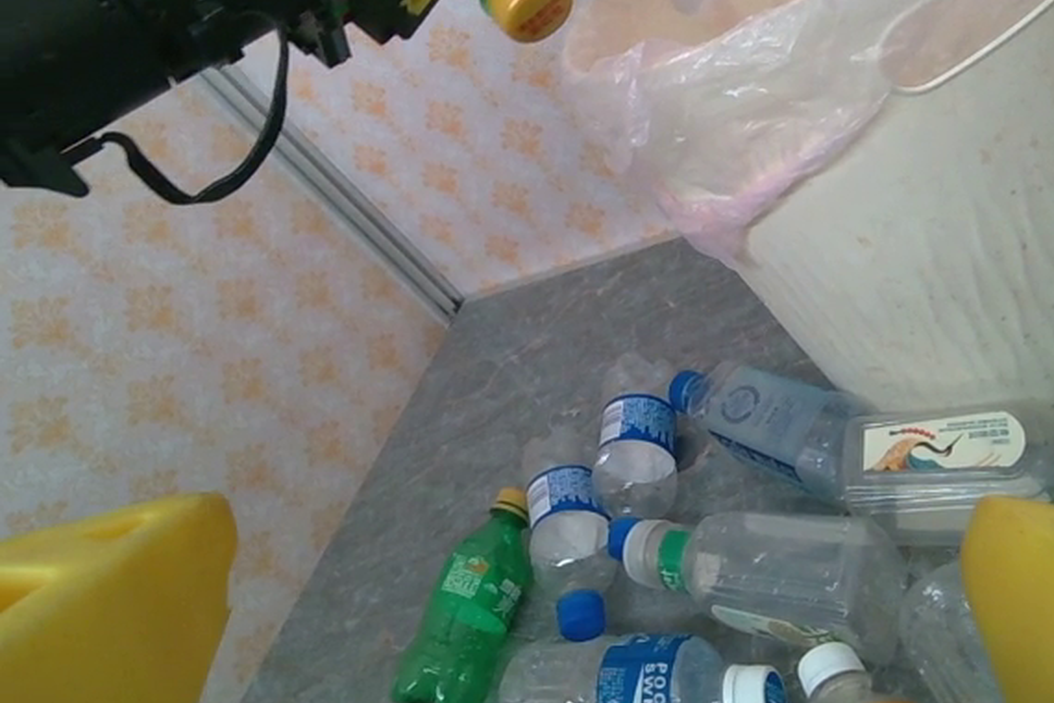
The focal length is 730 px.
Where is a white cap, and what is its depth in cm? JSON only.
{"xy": [827, 661], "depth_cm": 33.9}
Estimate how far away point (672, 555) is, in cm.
42.9
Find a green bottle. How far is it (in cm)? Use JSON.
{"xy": [450, 661], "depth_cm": 48.4}
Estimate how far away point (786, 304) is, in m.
0.386
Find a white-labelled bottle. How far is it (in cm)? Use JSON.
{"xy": [635, 476], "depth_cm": 50.0}
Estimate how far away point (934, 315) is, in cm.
33.8
